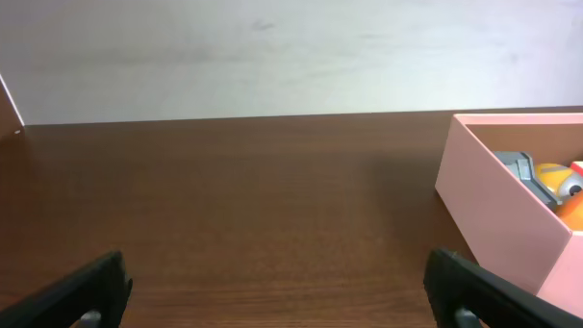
1. Lateral offset, tool tip to the yellow toy seen at <564, 182>? In m, please.
0.288 right
2. In the direction the gripper is pointing, how far off is the yellow toy seen at <564, 182>? In m, please.
0.199
